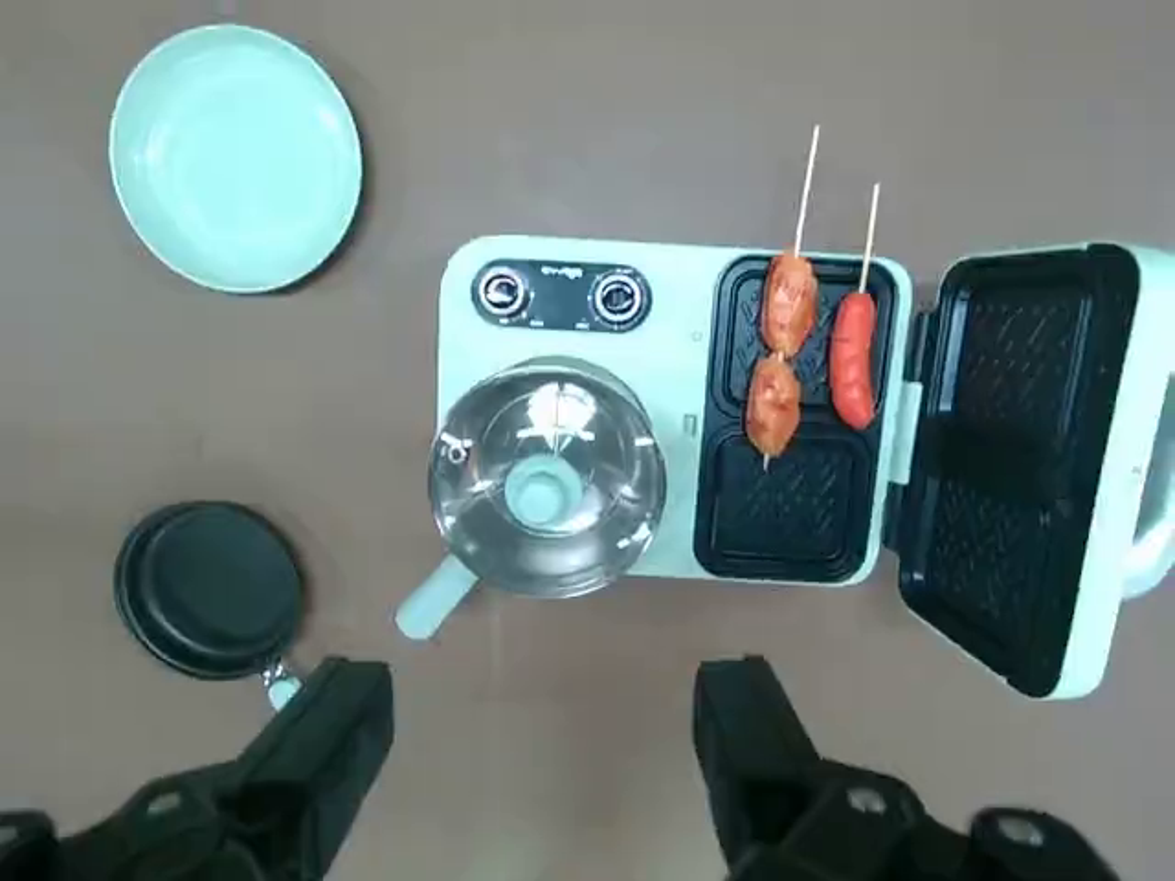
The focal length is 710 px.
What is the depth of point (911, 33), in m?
0.545
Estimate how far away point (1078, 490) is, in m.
0.383
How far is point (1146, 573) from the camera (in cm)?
43.0
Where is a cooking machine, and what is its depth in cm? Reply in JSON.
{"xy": [680, 423], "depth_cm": 55.2}
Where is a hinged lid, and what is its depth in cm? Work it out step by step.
Position in the image: (1029, 487)
Edge pixels: (1004, 676), (1054, 249)
Apparent span = sqrt((1054 - 1004)**2 + (676 - 249)**2) = 430 px
Physical span ~ 25.6 cm
Distance from the camera = focal length * physical span / apparent span = 710 * 25.6 / 430 = 42.3 cm
